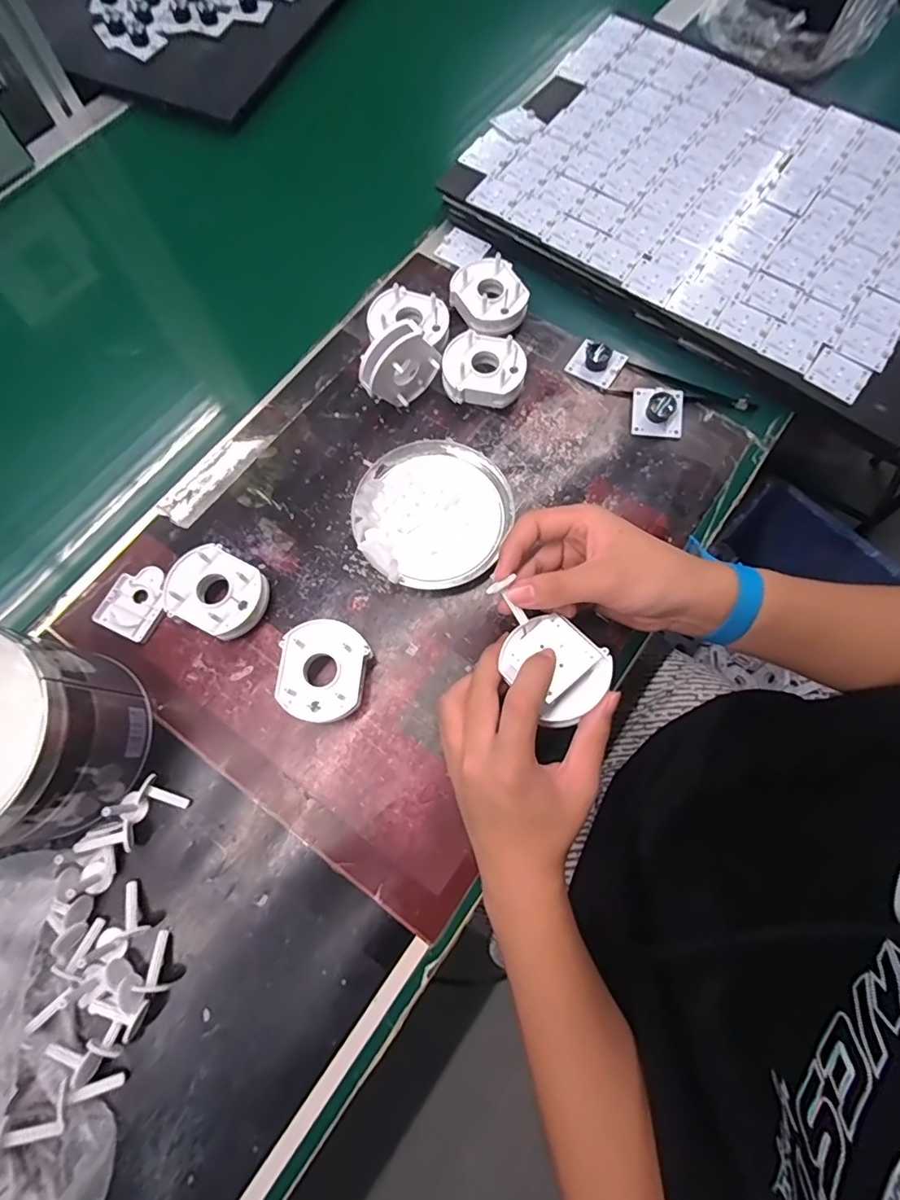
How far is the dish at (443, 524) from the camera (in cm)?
41.3
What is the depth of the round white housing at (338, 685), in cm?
37.0
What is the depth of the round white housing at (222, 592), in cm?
38.5
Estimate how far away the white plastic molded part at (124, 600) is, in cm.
39.6
